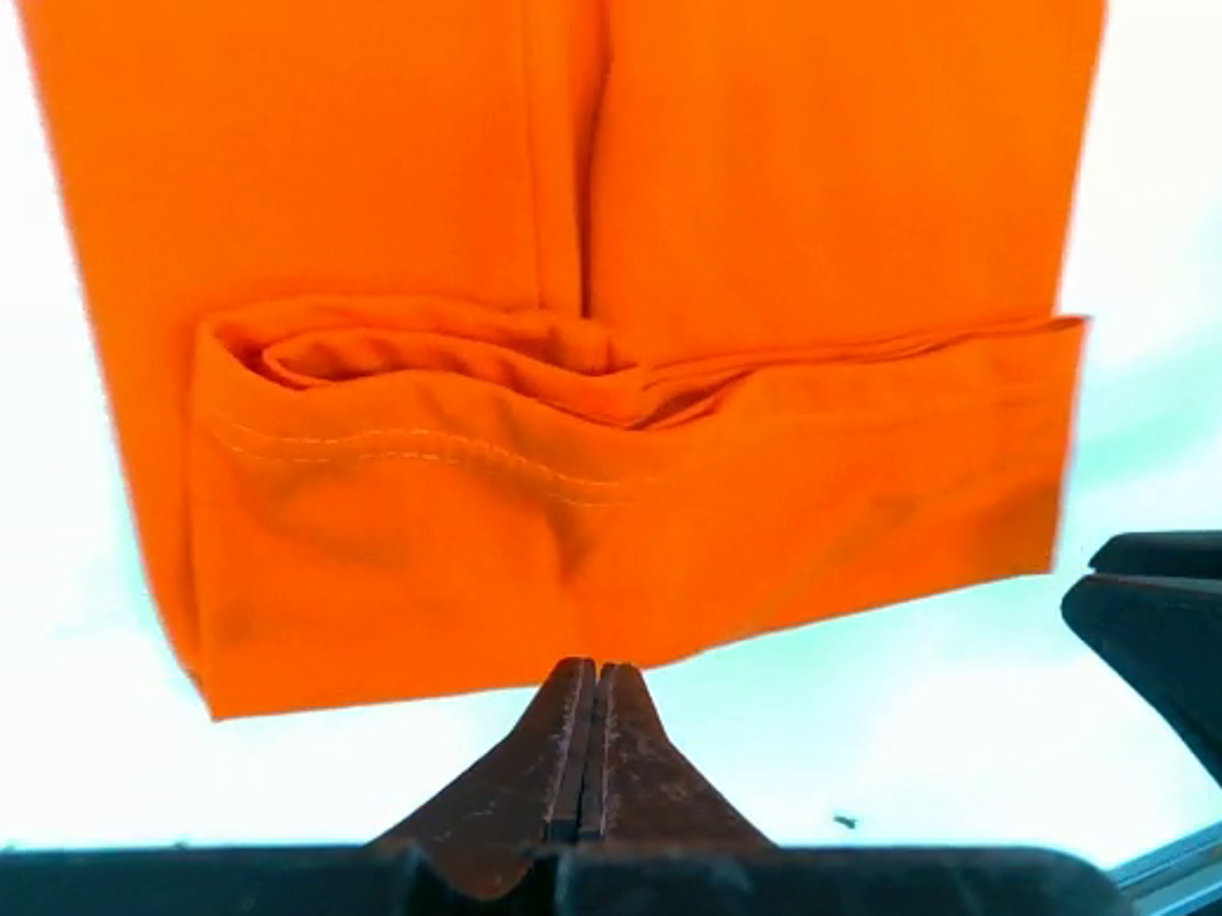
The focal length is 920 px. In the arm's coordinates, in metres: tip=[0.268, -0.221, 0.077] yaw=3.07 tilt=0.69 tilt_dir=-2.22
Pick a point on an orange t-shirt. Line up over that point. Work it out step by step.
Orange t-shirt: at (538, 330)
Going straight down, the gripper lands at: (512, 589)
Offset right in the image ≈ 0.008 m
Offset up in the image ≈ 0.052 m
Image right, in the arm's axes = (cos(yaw), sin(yaw)) = (cos(3.07), sin(3.07)) = (-0.997, 0.072)
Image up, in the arm's axes = (-sin(yaw), cos(yaw)) = (-0.072, -0.997)
Move = offset right · image right + offset up · image up = 0.008 · (-0.997, 0.072) + 0.052 · (-0.072, -0.997) = (-0.012, -0.051) m
Target = tip + move = (0.268, -0.221) + (-0.012, -0.051) = (0.256, -0.272) m
Distance to move = √((-0.012)² + (-0.051)²) = 0.052 m
Lined up already (within 0.02 m)? 0.052 ≥ 0.02, so no
